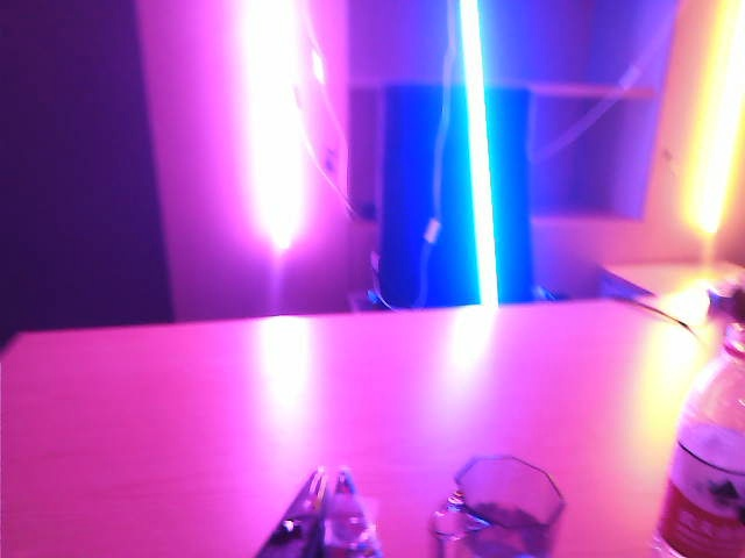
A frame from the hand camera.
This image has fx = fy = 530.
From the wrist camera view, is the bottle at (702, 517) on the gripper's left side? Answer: No.
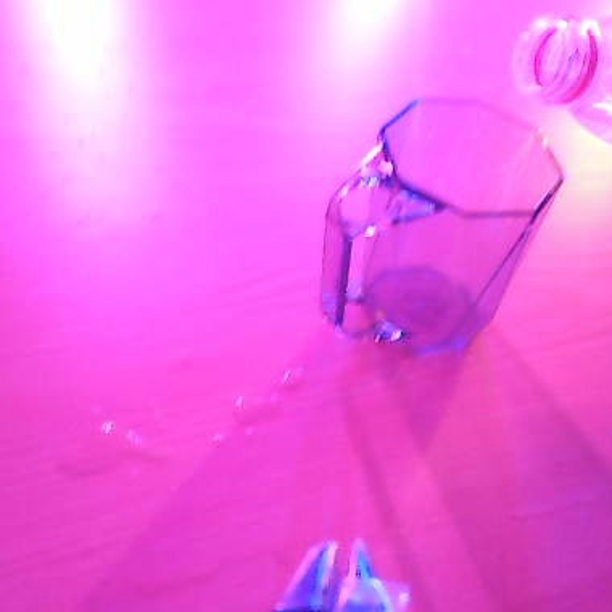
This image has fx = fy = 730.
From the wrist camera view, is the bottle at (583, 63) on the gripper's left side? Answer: No.
